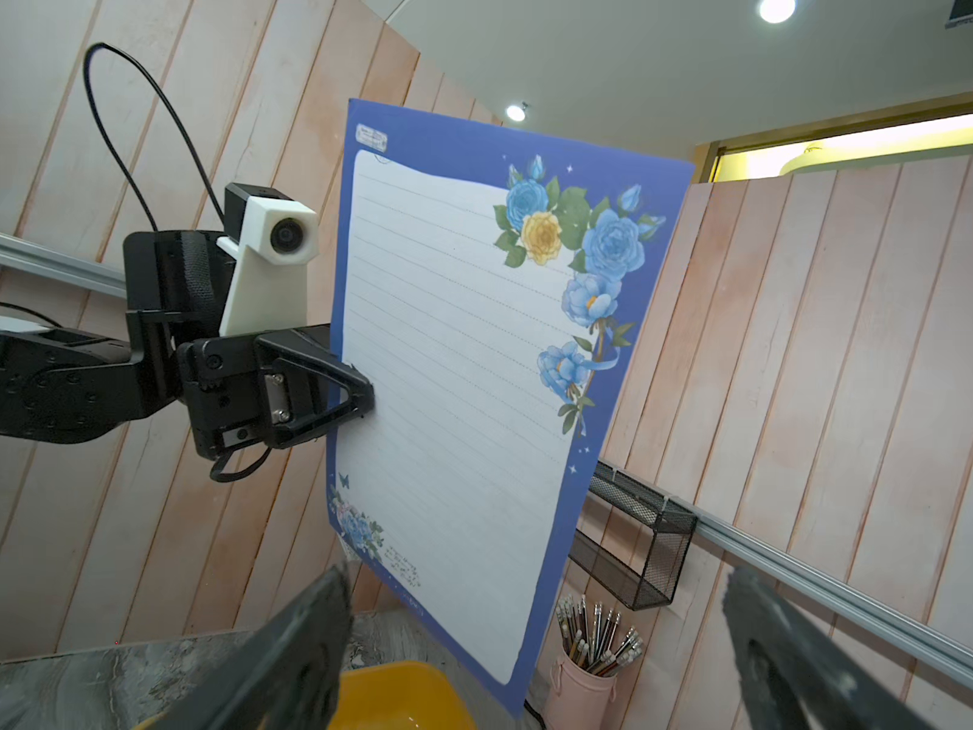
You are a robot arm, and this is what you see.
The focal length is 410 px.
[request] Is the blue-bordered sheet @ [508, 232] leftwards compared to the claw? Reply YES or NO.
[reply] YES
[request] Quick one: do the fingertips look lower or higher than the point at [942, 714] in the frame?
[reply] higher
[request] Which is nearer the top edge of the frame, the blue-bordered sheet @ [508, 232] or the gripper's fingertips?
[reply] the blue-bordered sheet @ [508, 232]
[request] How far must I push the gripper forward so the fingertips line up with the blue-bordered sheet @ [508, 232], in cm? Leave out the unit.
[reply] 10.9
